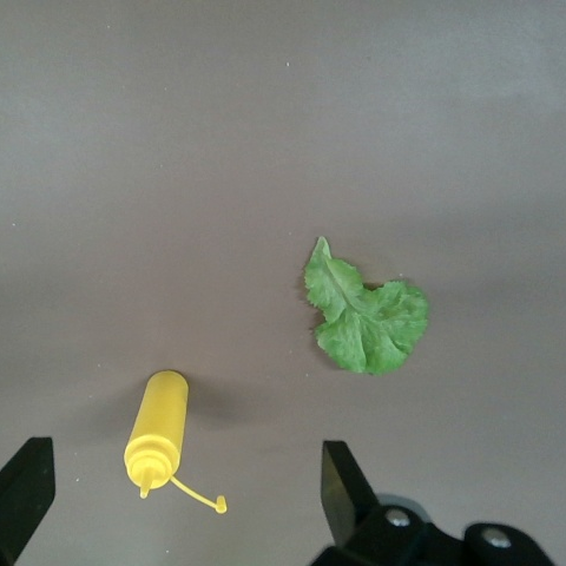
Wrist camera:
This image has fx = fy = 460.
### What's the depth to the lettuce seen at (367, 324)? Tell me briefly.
Depth: 0.491 m.

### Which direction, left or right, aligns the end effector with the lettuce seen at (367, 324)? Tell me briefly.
Going by the photo, right.

